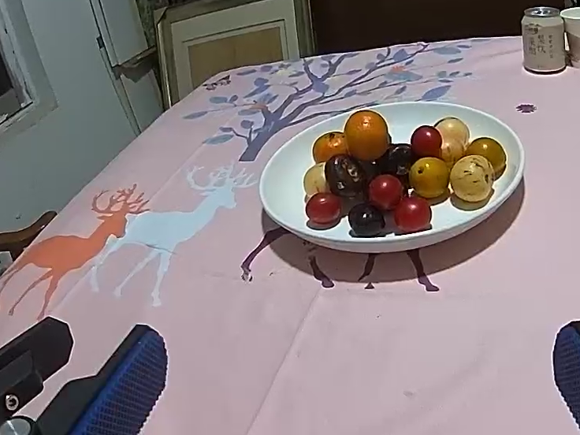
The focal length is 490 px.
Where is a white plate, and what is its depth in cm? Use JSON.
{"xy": [281, 190], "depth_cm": 48.4}
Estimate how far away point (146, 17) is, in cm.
172.0
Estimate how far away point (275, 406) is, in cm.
29.4
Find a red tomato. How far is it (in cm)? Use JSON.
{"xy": [387, 190], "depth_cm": 40.5}
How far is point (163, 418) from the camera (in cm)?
29.3
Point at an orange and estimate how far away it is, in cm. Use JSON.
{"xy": [365, 129], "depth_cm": 44.0}
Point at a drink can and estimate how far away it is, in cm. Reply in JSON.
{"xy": [540, 26], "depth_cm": 63.7}
